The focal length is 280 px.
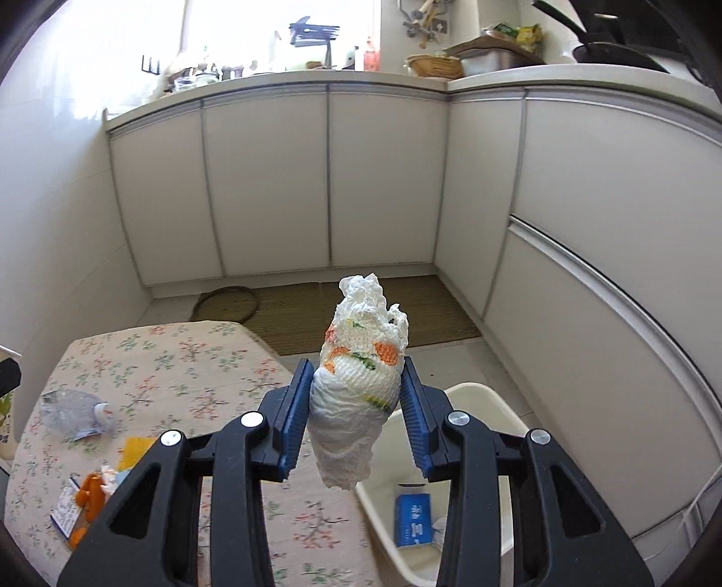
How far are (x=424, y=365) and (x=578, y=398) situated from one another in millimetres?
436

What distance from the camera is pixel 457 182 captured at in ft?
2.666

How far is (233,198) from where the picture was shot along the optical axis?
821mm

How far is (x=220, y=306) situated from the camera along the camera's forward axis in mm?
956

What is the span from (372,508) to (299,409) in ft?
0.730

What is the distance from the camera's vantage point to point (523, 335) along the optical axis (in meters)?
0.578

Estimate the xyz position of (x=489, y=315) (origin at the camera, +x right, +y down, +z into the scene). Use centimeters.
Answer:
(38.2, 4.7, 73.1)

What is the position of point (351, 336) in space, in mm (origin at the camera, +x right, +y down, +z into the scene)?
(-2, 15, 113)

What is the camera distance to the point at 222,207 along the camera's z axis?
0.829 m

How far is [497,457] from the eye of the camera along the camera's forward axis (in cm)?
6.3

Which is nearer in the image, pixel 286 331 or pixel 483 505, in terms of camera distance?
pixel 483 505

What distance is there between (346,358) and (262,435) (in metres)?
0.047

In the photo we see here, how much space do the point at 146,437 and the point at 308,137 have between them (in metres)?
0.860

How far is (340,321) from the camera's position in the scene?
119mm

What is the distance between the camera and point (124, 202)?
72.0 cm

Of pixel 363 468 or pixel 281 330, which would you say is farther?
pixel 281 330

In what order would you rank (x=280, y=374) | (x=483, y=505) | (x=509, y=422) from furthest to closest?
(x=280, y=374) → (x=509, y=422) → (x=483, y=505)

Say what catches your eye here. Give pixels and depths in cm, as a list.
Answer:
- bin (474, 398): 35.6 cm
